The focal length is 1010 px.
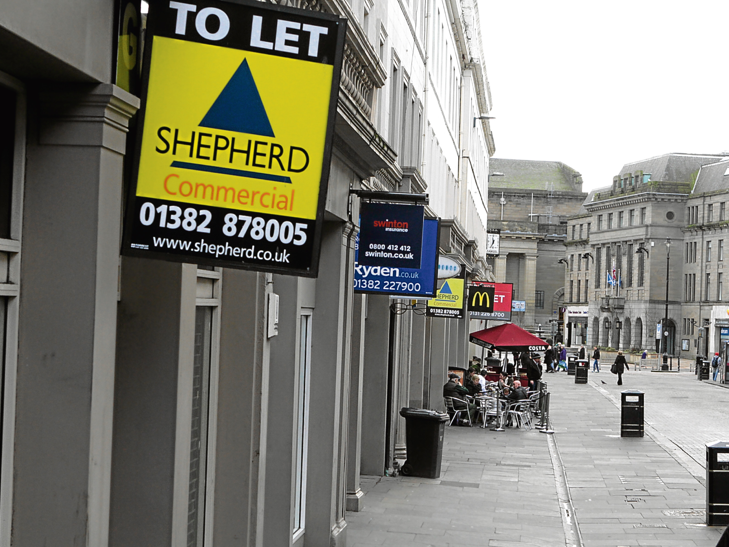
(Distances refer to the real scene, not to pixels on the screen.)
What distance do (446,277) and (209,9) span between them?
14.8 m

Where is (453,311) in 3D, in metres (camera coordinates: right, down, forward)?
(1.92, 0.82, 21.62)

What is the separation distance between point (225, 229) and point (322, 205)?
0.50 m

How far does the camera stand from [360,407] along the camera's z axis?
41.6ft

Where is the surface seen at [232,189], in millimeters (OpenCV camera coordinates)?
(-607, -389, 4657)

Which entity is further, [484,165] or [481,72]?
[484,165]

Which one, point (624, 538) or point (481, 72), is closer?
point (624, 538)

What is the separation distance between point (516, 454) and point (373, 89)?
437 inches

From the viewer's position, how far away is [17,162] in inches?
174

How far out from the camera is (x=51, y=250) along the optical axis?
450 cm

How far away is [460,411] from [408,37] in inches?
401

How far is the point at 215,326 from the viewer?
7.05 metres

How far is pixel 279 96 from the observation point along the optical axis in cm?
479

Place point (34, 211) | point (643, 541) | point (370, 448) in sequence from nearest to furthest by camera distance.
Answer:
point (34, 211) < point (643, 541) < point (370, 448)

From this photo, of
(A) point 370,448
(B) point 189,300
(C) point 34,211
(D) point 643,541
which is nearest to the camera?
(C) point 34,211

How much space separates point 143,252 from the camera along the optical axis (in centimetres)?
452

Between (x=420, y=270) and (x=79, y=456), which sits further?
(x=420, y=270)

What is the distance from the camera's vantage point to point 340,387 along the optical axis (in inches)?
426

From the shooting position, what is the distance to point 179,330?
547 cm

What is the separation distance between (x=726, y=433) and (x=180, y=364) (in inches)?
918

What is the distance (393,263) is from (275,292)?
154 inches

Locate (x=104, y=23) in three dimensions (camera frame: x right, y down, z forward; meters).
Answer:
(-1.23, -1.18, 4.77)

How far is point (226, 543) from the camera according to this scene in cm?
708
